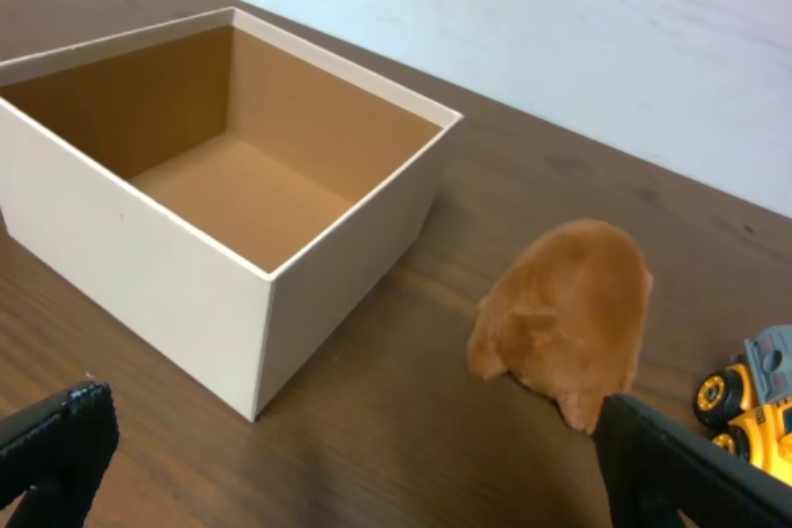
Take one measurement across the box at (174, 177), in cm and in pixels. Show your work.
Actual size: about 20.8 cm
Opposite edges: (86, 292), (287, 32)
Size in the image = sqrt((287 - 86)^2 + (292 - 32)^2) = 329 px
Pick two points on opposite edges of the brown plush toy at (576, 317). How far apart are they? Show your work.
Actual size: about 7.4 cm
Opposite edges: (502, 276), (637, 351)
Size in the image = sqrt((637 - 502)^2 + (351 - 276)^2) = 154 px
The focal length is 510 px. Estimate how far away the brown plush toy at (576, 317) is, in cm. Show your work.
Depth = focal length * actual size / size in the image = 510 * 7.4 / 154 = 24.5 cm
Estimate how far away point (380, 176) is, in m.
0.36
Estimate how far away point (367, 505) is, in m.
0.23
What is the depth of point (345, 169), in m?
0.38
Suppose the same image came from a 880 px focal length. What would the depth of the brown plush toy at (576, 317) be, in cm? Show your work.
Depth = focal length * actual size / size in the image = 880 * 7.4 / 154 = 42.3 cm
